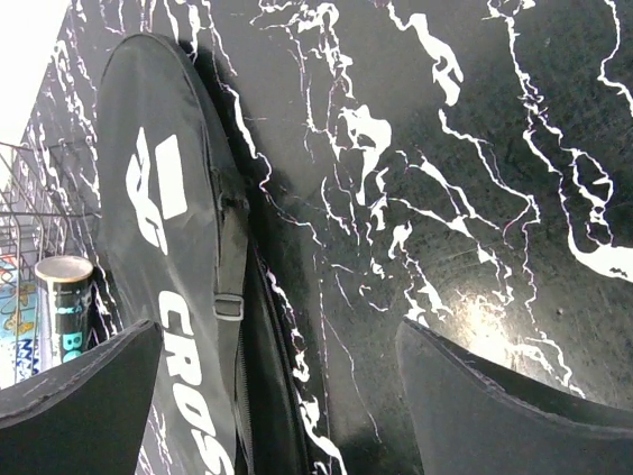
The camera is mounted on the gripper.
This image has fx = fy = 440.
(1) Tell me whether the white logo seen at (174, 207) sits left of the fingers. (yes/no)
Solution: yes
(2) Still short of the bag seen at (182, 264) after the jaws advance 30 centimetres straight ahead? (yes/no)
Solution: no
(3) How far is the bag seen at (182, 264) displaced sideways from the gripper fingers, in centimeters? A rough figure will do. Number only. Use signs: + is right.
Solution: -8
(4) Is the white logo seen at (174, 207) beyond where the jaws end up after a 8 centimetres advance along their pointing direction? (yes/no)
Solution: yes
